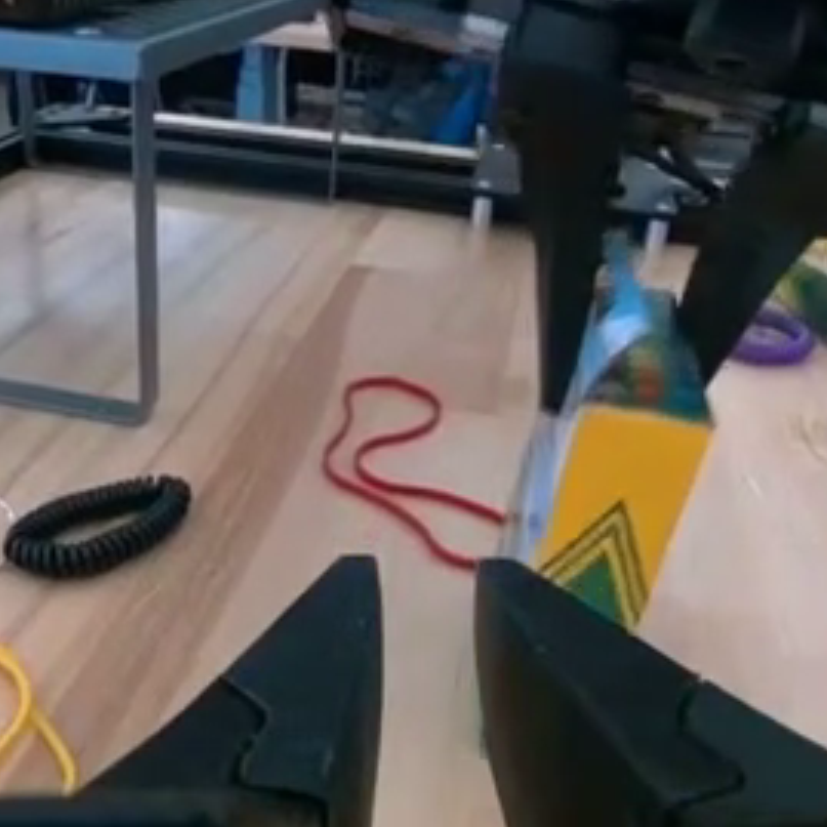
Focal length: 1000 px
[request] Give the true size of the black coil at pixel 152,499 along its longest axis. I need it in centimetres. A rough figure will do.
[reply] It's 6 cm long.
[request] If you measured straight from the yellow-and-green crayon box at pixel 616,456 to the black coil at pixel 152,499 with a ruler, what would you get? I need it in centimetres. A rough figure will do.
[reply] About 18 cm.
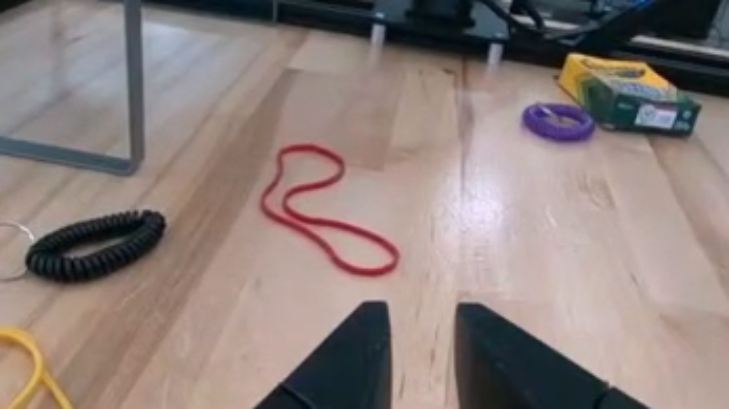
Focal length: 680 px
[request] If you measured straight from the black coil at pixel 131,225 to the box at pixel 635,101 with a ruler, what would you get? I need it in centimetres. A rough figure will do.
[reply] About 37 cm.
